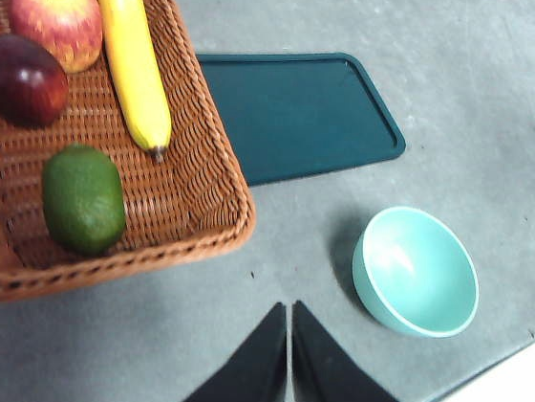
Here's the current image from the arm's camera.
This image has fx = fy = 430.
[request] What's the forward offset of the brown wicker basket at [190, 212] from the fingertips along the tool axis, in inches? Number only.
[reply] 9.6
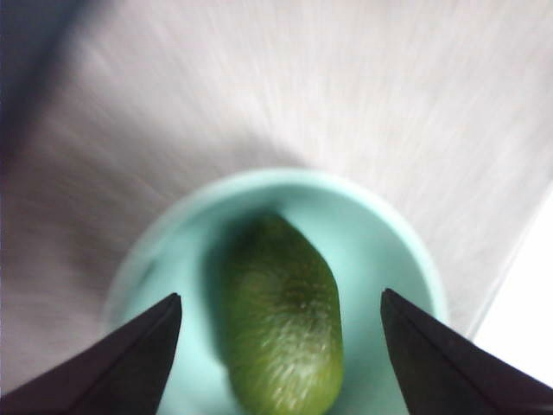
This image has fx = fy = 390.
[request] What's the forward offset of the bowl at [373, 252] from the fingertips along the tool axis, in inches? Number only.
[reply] 1.6
